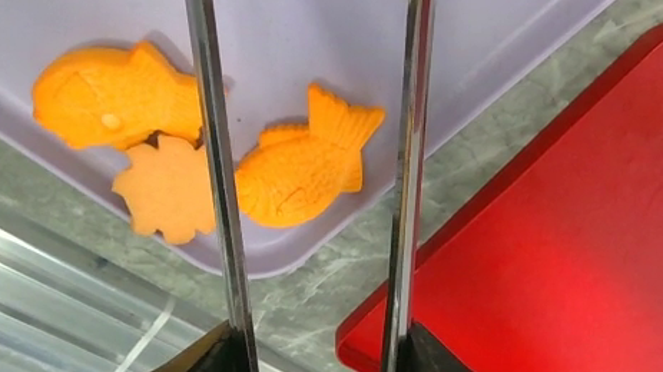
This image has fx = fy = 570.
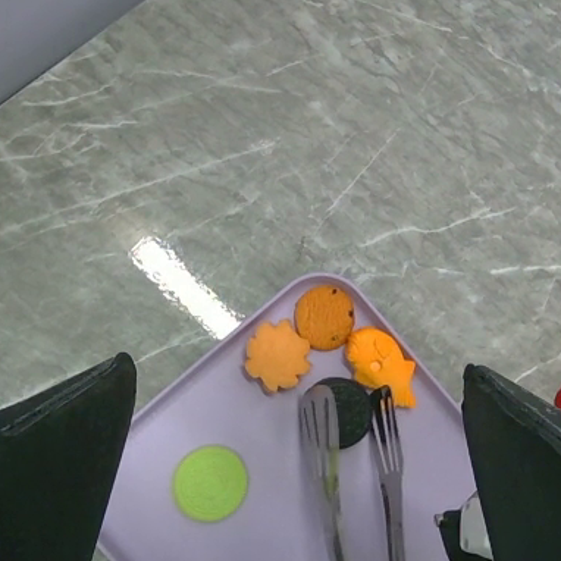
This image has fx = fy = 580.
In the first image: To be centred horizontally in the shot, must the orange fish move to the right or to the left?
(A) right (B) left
(A) right
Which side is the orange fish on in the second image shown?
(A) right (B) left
(A) right
